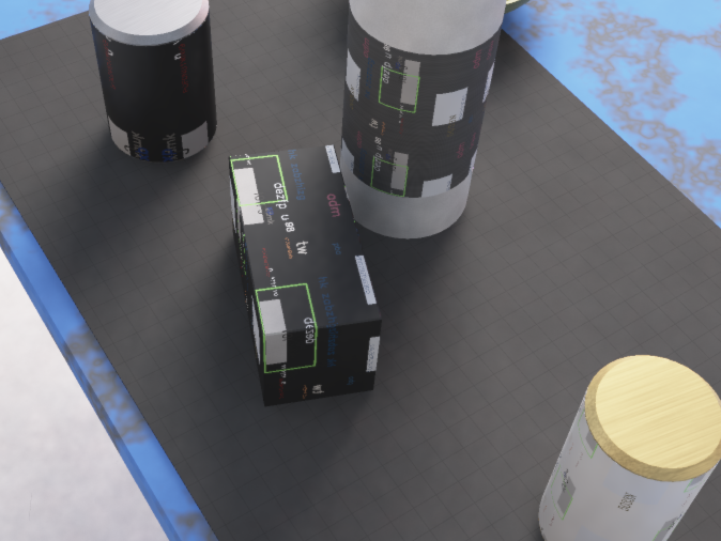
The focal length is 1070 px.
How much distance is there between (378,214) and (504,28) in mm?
244

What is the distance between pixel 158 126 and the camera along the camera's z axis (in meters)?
0.696

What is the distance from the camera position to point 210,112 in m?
0.719

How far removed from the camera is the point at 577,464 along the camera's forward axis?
50.2 centimetres

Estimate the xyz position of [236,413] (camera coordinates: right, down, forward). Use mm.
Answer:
(-71, 82, 610)

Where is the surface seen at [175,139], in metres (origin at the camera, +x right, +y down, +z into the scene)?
(-0.123, -0.087, 0.709)

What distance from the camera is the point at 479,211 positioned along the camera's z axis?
0.717 m

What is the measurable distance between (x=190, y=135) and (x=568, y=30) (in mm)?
325

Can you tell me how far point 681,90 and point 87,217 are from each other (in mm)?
449

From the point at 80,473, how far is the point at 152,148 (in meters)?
0.667

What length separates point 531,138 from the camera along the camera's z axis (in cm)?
76.3

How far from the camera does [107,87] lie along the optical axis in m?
0.686

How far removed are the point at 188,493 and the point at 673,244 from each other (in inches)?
14.01

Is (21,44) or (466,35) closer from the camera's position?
(466,35)

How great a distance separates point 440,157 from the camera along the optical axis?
643 millimetres

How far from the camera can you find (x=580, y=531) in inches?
20.74

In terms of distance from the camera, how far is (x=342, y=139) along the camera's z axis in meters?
0.677

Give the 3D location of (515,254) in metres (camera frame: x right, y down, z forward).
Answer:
(0.101, -0.010, 0.695)

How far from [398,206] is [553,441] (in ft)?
0.575
